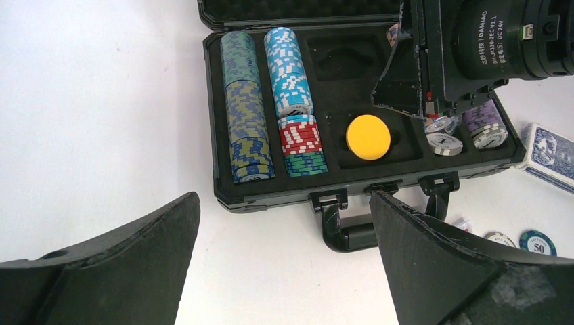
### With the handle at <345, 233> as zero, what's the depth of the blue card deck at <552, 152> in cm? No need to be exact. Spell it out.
Seven centimetres.

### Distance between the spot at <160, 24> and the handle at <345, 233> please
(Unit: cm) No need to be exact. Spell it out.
Thirty-seven centimetres.

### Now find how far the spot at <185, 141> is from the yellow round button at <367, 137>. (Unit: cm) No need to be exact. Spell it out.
Twenty-one centimetres.

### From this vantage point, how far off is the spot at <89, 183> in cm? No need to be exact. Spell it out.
Thirty-one centimetres.

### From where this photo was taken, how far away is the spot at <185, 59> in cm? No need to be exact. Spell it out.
Thirty-eight centimetres.

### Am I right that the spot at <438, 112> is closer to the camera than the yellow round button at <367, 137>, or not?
Yep.

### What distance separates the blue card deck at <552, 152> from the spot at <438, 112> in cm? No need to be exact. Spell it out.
Twenty-seven centimetres.

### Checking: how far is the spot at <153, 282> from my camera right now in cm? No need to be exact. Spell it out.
Ten centimetres.

